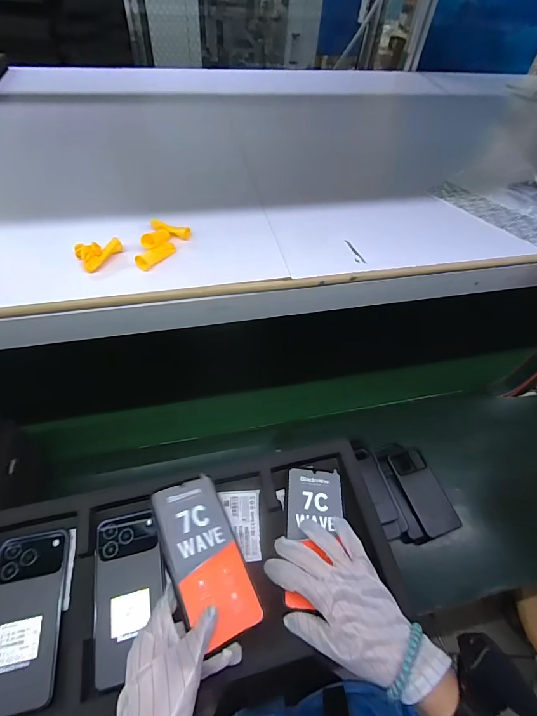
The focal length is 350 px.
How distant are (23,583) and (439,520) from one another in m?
0.666

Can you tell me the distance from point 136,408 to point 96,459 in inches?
5.77

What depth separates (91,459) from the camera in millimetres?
774

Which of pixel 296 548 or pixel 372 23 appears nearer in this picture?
pixel 296 548

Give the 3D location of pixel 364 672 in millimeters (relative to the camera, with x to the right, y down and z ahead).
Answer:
(91, 297, 335)

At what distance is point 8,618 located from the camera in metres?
0.385

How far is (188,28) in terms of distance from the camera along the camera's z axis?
1.559m

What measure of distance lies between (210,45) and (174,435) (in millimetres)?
1951

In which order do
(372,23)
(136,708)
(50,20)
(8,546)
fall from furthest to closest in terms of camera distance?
(50,20)
(372,23)
(8,546)
(136,708)

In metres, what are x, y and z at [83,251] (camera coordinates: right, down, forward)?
(-0.237, -0.137, 0.454)

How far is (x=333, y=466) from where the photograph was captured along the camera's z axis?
0.498 meters

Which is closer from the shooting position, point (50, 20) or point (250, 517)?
point (250, 517)

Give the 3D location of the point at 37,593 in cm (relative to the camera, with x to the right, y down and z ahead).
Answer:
(-25.8, 26.4, 39.7)

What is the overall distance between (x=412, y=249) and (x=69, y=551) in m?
0.719

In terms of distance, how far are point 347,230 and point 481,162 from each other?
0.267 m

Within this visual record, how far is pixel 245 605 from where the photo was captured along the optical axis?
1.197 feet

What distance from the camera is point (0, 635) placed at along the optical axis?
14.64 inches

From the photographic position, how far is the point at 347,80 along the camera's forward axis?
110.7 centimetres

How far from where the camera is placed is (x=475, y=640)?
32.7 centimetres

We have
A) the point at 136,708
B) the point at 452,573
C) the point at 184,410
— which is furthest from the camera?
the point at 184,410

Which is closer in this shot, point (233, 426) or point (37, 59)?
point (233, 426)

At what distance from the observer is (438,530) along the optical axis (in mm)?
665

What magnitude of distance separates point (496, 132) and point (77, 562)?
4.287 feet
